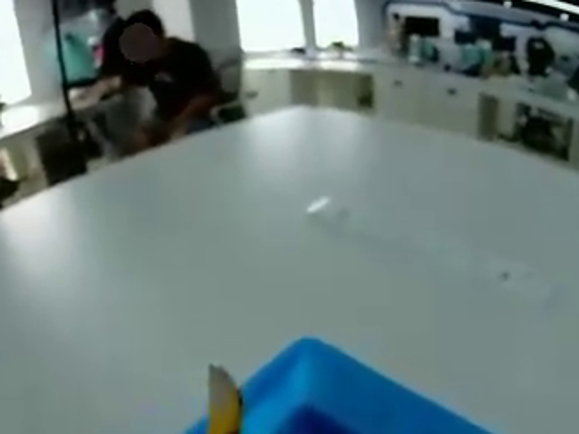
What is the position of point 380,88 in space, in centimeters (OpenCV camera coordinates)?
(65.1, -88.7, 239.3)

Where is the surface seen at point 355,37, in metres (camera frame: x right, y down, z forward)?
(1.154, -2.850, 5.328)

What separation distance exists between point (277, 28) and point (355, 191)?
15.843ft

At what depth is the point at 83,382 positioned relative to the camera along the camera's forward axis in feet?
0.682

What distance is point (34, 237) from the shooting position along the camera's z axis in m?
0.400

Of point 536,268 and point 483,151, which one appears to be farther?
point 483,151

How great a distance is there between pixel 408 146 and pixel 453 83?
1736 mm

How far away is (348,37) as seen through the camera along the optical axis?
5282 millimetres

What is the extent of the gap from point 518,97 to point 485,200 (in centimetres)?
209.8

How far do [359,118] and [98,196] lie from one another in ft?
2.173

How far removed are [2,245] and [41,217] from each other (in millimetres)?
84

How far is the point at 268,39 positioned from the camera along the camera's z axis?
4530mm

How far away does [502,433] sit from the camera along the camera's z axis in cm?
17.6

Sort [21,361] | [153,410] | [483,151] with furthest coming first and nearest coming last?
[483,151] → [21,361] → [153,410]

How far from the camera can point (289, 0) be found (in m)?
4.604

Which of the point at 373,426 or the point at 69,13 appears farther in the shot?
the point at 69,13

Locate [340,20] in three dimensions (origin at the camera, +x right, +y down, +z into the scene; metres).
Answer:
(0.900, -3.051, 5.119)

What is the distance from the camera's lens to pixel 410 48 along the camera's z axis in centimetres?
417.0

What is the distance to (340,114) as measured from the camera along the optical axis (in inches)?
37.39

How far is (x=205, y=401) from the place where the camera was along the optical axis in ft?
0.674

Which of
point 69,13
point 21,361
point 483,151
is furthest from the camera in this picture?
point 69,13

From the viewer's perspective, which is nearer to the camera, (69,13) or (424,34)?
(69,13)

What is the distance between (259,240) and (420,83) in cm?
222.0
